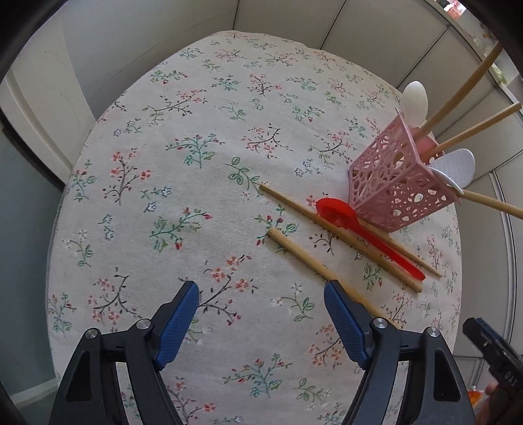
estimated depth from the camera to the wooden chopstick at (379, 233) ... 19.8cm
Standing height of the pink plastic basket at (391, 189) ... 9.9cm
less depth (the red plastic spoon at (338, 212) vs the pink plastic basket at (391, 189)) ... The pink plastic basket
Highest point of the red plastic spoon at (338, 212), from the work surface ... 2.0cm
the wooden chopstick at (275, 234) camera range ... 17.2cm
